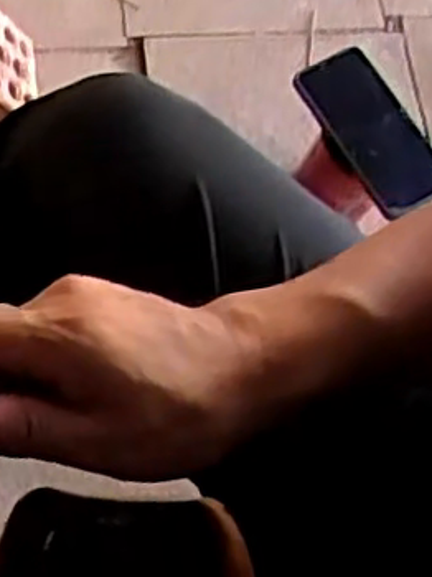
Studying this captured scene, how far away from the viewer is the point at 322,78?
3.053 ft

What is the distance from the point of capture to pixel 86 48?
1074 millimetres

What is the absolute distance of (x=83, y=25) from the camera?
42.66 inches

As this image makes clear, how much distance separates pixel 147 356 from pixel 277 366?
2.38 inches

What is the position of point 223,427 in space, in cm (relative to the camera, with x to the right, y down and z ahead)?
(0.2, 5.3, 39.3)

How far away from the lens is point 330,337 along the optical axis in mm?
420

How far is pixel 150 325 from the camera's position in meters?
0.387

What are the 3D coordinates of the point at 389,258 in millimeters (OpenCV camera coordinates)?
(75, -14, 450)

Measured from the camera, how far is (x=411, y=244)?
1.494 feet

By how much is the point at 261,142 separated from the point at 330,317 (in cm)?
67.7

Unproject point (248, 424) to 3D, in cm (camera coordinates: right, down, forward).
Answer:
(1.2, 5.3, 40.1)

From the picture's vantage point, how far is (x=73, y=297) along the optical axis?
0.377 meters

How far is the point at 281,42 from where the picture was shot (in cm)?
112.0

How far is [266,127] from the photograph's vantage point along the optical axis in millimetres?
1070
